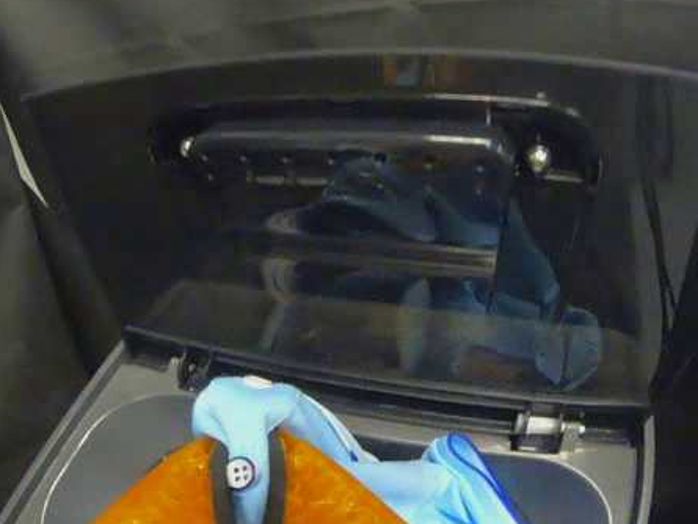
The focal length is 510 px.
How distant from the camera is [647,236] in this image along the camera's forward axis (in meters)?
0.221

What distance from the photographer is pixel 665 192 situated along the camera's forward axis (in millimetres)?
201

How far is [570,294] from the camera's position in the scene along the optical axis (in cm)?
26.2

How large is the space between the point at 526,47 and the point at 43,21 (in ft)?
2.192

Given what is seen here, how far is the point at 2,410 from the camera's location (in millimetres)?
619

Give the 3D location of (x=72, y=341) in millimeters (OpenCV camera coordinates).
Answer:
(-432, 151, 724)

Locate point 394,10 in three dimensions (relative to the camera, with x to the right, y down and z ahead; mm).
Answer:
(75, -385, 617)

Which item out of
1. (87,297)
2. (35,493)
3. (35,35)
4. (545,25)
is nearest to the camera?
(35,493)

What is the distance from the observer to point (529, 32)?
24.46 inches

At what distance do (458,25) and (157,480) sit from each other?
0.705 meters

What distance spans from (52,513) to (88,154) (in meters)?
0.248

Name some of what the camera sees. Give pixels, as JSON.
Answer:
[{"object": "top-loading washing machine", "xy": [615, 521]}, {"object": "light blue garment", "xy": [435, 498]}]

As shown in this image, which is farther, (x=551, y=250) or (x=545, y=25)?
(x=545, y=25)

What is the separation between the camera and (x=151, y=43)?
1.957 feet

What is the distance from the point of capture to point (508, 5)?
60.2 cm

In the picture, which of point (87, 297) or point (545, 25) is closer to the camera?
point (545, 25)

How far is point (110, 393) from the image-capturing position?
334mm

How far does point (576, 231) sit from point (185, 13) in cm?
60.0
